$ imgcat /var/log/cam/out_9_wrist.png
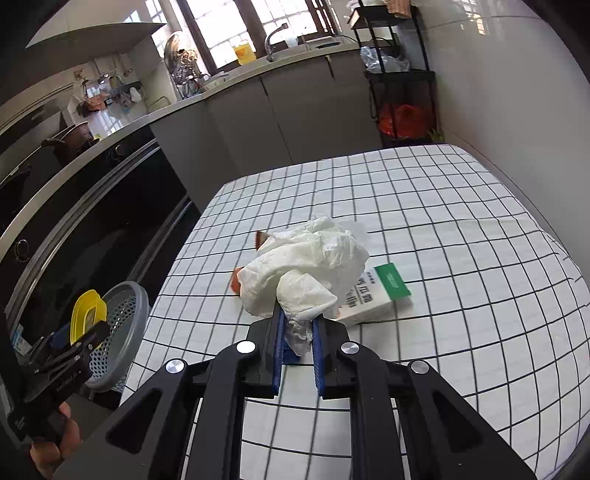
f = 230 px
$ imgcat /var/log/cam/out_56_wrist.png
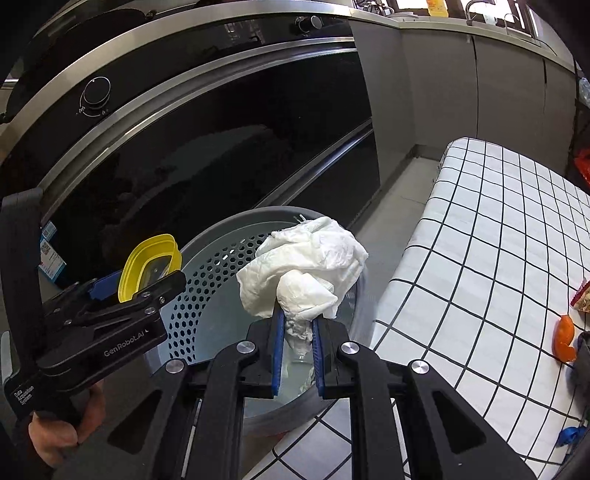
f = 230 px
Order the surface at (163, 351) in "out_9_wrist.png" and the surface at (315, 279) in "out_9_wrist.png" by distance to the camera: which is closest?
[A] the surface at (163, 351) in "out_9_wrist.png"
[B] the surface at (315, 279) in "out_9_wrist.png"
[B]

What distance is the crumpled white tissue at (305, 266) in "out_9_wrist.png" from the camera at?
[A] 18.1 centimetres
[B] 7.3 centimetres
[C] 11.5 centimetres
[C]

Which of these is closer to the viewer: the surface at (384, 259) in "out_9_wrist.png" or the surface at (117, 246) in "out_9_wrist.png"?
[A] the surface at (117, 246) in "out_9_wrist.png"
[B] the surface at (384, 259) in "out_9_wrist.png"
[B]

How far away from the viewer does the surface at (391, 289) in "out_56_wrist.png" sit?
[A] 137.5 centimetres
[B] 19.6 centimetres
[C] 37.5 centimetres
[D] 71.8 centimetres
[B]

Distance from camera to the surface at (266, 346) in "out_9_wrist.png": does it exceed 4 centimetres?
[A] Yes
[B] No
[A]

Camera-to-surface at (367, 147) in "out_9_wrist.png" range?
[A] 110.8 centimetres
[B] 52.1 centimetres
[A]

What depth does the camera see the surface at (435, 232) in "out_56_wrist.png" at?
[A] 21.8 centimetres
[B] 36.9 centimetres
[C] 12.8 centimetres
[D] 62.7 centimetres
[A]

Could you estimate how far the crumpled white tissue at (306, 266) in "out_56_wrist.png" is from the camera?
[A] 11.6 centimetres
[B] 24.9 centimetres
[A]

